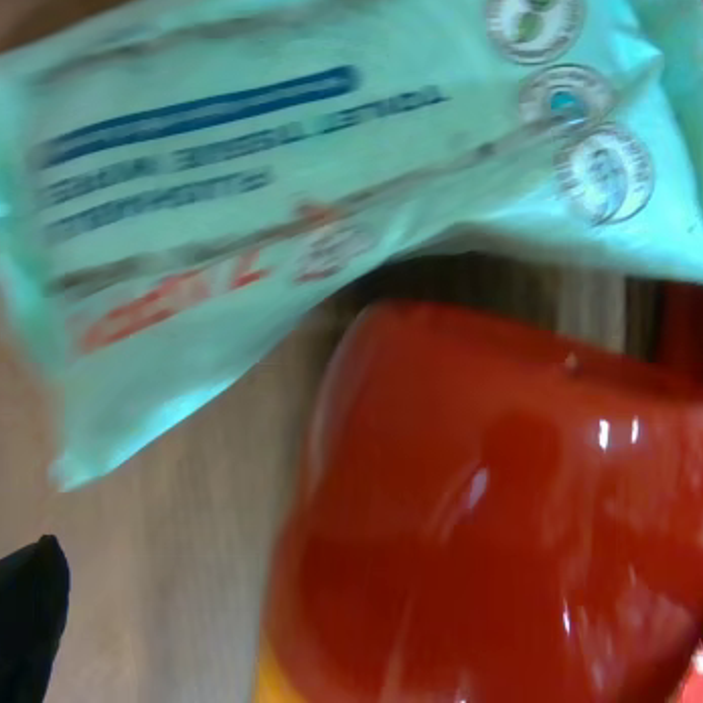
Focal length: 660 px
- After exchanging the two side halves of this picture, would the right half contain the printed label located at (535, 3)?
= no
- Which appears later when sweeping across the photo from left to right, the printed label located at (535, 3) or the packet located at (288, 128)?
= the printed label
